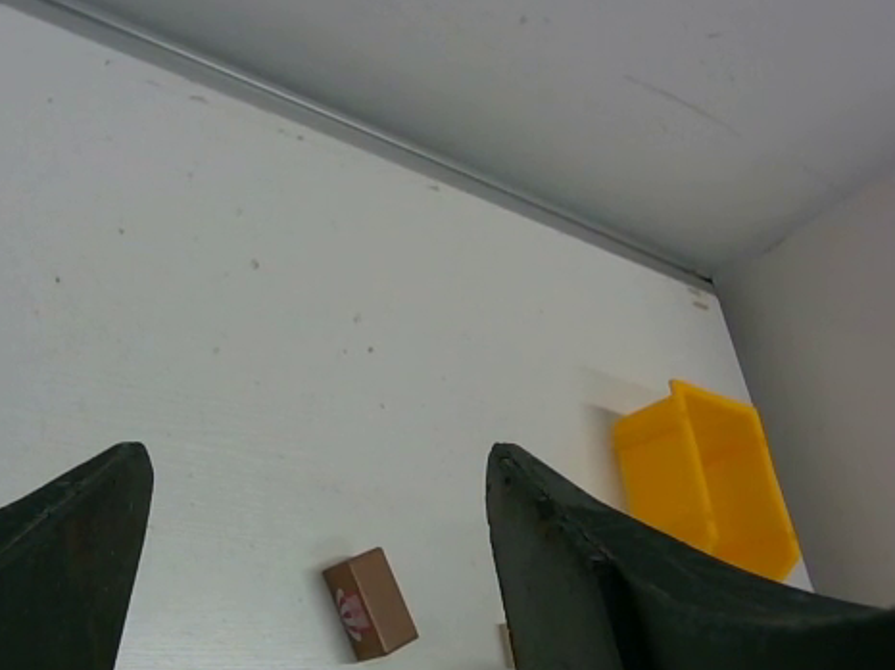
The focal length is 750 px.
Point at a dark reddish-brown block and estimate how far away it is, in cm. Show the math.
Location: (379, 624)
Edge pixels: (352, 559), (389, 652)
Apparent size = sqrt((389 - 352)**2 + (652 - 559)**2) = 100 px
Physical size ~ 5.5 cm
Distance = focal length * physical size / apparent size = 750 * 5.5 / 100 = 41.2 cm
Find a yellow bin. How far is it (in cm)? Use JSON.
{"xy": [694, 452], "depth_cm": 58.3}
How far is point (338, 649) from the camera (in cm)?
43.2
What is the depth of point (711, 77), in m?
0.659
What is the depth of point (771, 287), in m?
0.867
